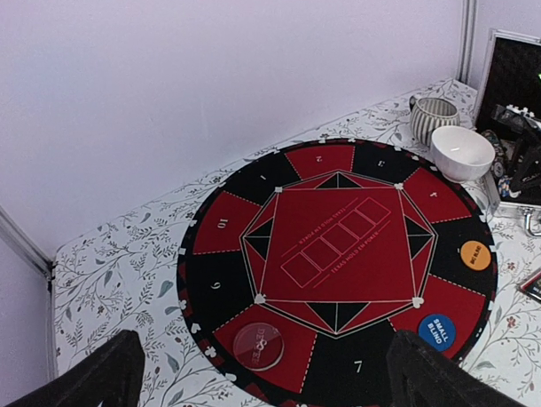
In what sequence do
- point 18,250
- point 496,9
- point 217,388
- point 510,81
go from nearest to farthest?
point 217,388 → point 510,81 → point 18,250 → point 496,9

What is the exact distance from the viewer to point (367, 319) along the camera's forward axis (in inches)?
13.24

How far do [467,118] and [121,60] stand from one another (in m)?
0.716

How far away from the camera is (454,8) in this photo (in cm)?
58.9

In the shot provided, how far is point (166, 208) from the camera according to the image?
53.6 centimetres

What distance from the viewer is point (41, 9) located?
0.906ft

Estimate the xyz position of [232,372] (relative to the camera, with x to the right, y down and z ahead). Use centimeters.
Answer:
(-4.4, 19.9, 31.8)

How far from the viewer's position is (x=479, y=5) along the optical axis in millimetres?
564

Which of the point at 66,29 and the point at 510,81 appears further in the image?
the point at 510,81

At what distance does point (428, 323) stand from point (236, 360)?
0.771 ft

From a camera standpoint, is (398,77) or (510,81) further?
(398,77)

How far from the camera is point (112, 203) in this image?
1.703ft

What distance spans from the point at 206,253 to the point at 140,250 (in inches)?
4.92

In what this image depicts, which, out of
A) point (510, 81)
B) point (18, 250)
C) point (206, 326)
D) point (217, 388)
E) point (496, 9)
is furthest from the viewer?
point (496, 9)

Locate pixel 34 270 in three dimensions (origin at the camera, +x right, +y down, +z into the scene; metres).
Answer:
(-0.462, 0.134, 0.458)

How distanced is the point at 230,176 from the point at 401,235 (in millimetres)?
322

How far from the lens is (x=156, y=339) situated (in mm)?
361

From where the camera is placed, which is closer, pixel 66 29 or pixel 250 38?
pixel 66 29

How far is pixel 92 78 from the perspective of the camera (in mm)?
378

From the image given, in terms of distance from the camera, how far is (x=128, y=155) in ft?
1.585

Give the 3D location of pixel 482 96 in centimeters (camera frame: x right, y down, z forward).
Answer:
(39.7, -19.7, 44.7)

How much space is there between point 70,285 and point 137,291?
15.0cm

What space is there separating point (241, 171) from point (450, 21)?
2.266 ft
